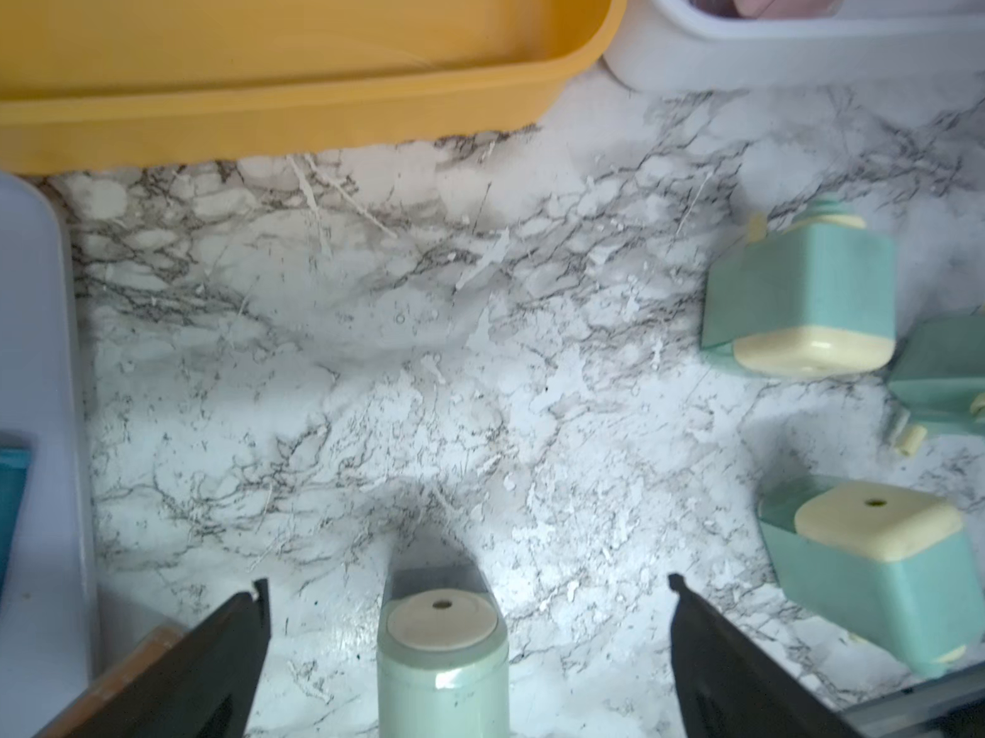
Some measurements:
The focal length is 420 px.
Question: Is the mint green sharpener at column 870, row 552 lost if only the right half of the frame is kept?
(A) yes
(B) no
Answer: (B)

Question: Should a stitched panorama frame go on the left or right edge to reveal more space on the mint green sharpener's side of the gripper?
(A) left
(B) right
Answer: (B)

